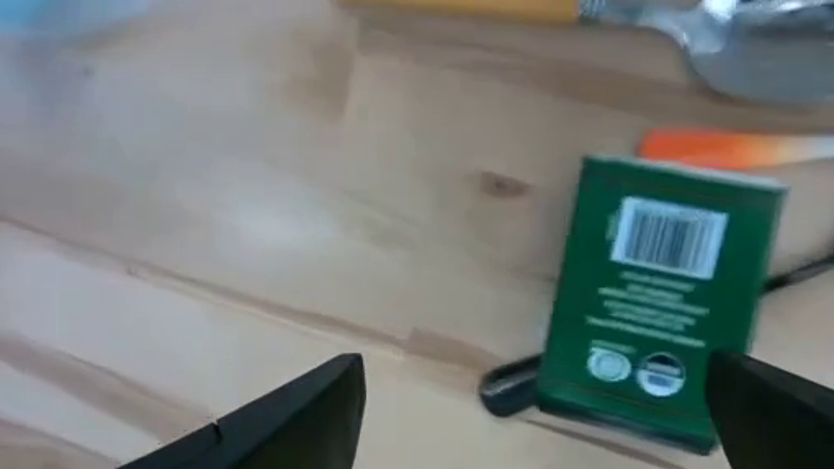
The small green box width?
~2.2 inches
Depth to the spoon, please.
~5.9 inches
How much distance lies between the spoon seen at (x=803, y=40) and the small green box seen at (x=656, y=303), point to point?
~3.4 inches
